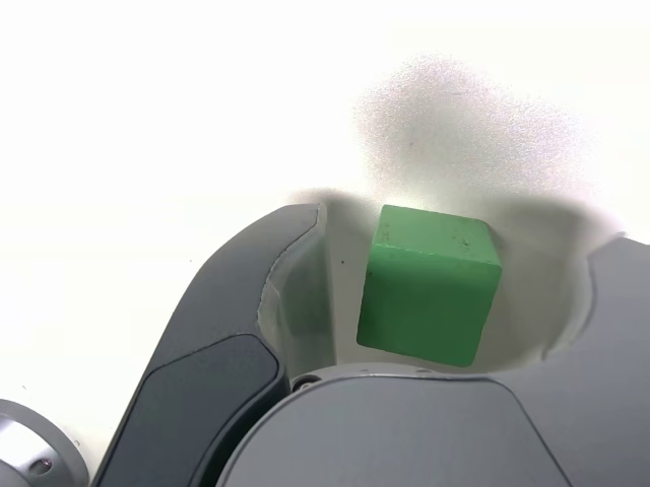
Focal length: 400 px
Operator: How far away from the viewer does the green cube sit? Give it in cm.
Robot: ~12.4cm
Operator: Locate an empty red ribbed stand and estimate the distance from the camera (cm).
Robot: I can't spot any empty red ribbed stand.
